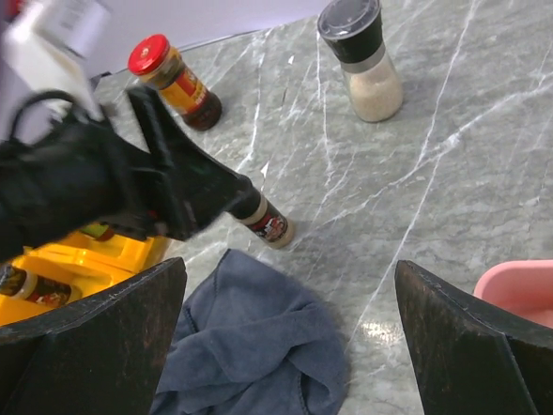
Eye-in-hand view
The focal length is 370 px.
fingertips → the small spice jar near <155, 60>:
43 cm
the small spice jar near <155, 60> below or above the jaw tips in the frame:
above
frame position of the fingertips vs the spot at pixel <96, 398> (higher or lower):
higher
